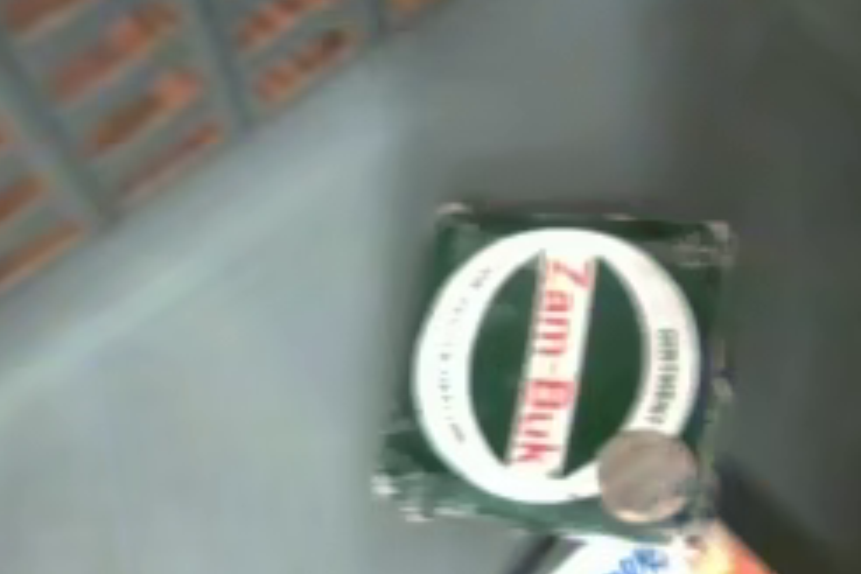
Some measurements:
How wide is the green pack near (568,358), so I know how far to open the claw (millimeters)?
62 mm.
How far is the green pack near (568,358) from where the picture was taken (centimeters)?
22.1 cm.
